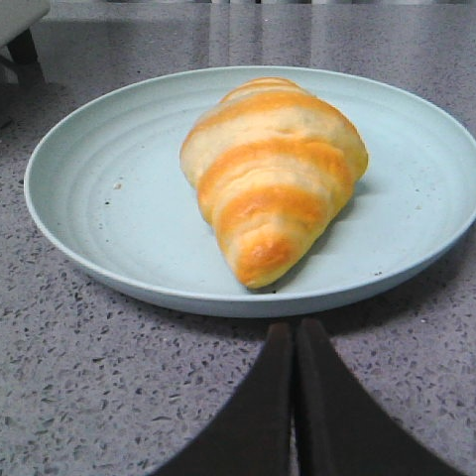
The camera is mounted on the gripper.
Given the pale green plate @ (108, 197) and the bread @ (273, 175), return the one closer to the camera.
the bread
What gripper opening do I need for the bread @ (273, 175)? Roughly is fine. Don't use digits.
eight centimetres
